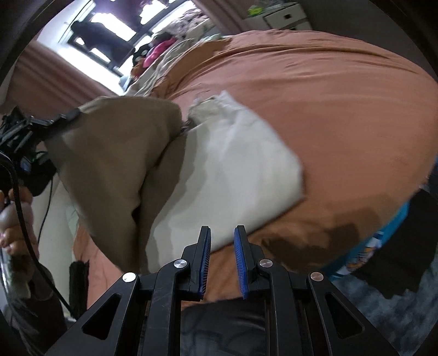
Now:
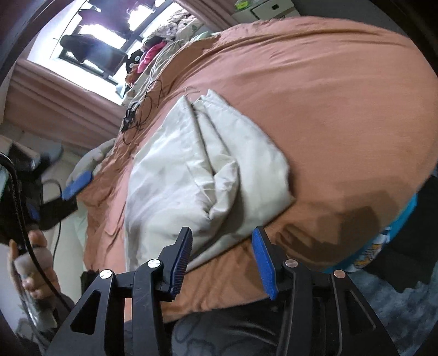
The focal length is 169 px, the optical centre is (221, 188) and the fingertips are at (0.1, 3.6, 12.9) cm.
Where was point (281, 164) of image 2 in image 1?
[294, 165]
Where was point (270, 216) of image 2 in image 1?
[282, 210]
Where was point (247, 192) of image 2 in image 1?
[261, 188]
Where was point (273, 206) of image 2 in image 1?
[285, 201]
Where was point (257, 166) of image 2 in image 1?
[272, 165]
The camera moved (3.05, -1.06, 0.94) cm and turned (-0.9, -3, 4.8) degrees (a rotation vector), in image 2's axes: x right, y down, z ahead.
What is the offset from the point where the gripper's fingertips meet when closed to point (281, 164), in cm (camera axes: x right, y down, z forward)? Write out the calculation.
In image 1: (294, 165)
Lens distortion: too large to triangulate
Depth: about 14.1 cm
Right of the camera: about 5.2 cm
Down from the camera: about -2.1 cm
Offset = (right, down, depth) - fingertips = (5.2, -2.1, 14.1) - (0.1, 3.6, 12.9) = (5.1, -5.7, 1.2) cm
If I closed now, would that point be between the fingertips? no
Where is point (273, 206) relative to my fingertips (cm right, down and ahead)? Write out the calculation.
In image 1: (285, 201)
Lens distortion: too large to triangulate
Depth: about 14.3 cm
Right of the camera: about 4.6 cm
Down from the camera: about 1.6 cm
Offset = (right, down, depth) - fingertips = (4.6, 1.6, 14.3) - (0.1, 3.6, 12.9) = (4.5, -2.0, 1.4) cm
If I closed now, would that point be between the fingertips? no
